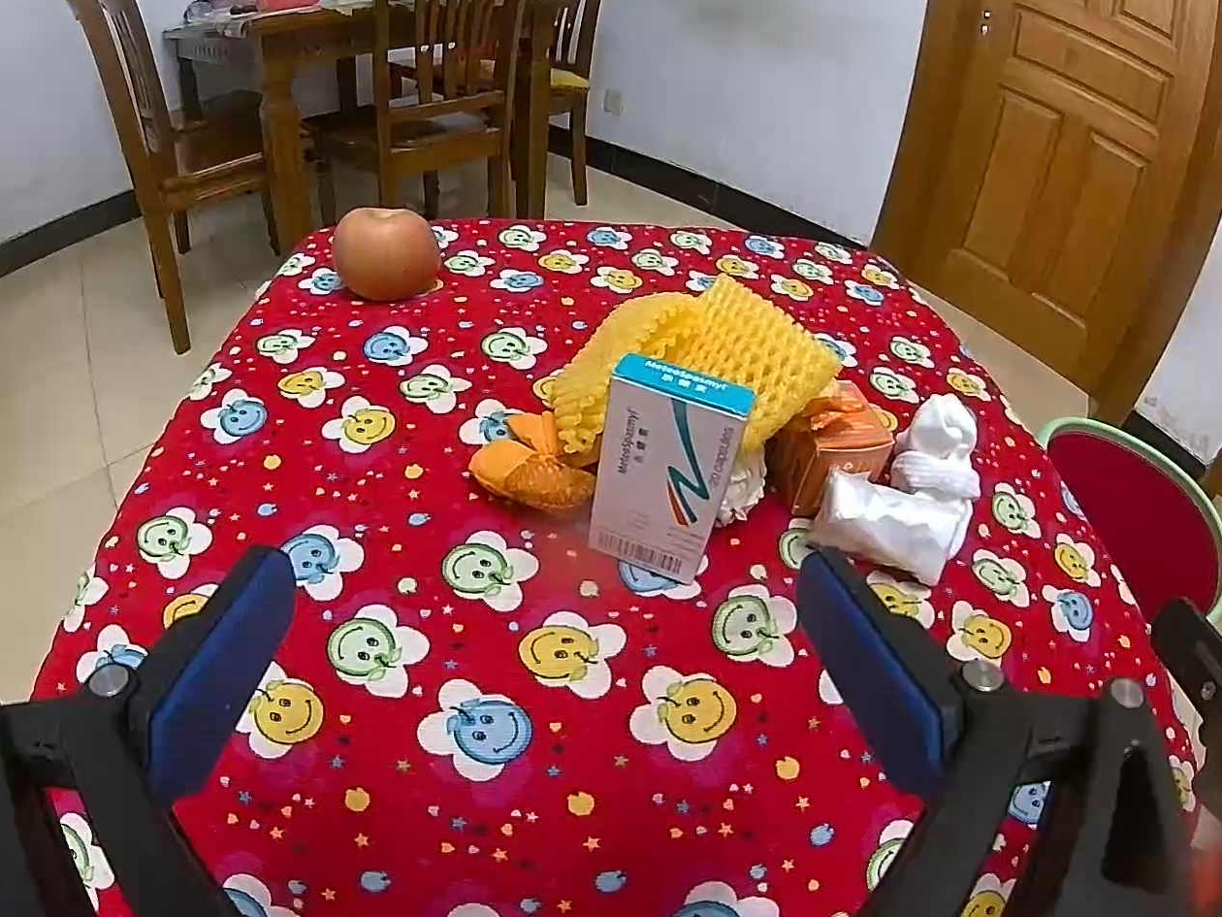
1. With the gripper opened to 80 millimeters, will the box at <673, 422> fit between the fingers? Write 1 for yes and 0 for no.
1
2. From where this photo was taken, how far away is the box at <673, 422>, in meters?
0.200 meters, roughly.
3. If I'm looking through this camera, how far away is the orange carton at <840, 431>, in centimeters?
Looks like 24.7 centimeters.
